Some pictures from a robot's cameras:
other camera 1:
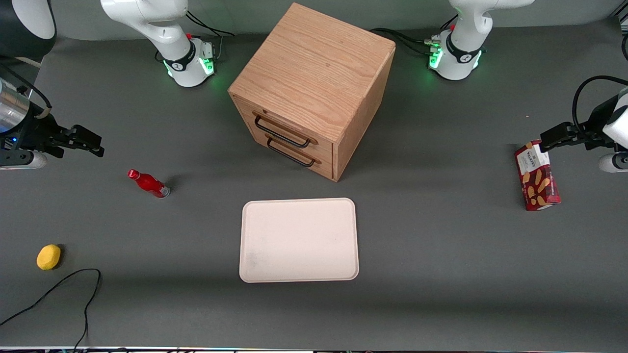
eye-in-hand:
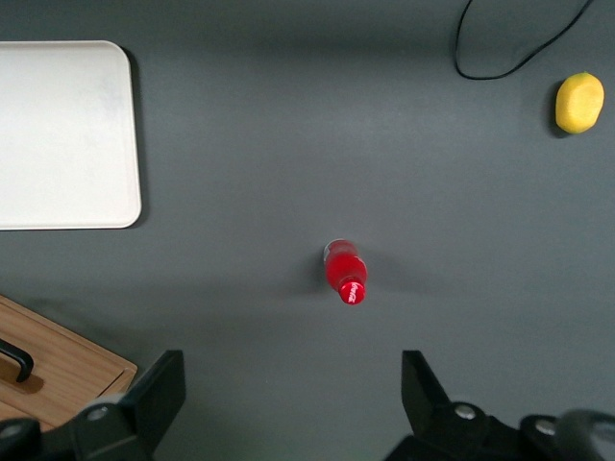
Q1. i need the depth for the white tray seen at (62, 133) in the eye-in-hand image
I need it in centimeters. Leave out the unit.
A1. 55.0

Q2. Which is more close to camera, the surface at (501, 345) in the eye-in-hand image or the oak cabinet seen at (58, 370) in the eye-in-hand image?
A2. oak cabinet seen at (58, 370) in the eye-in-hand image

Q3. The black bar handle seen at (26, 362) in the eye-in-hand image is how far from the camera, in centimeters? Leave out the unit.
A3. 47.6

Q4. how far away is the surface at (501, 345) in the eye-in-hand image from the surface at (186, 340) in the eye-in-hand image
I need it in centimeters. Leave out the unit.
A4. 52.0

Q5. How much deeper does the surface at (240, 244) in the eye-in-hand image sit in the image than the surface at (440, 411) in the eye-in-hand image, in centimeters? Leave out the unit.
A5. 47.9

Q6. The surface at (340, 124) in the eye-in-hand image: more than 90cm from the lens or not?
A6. no

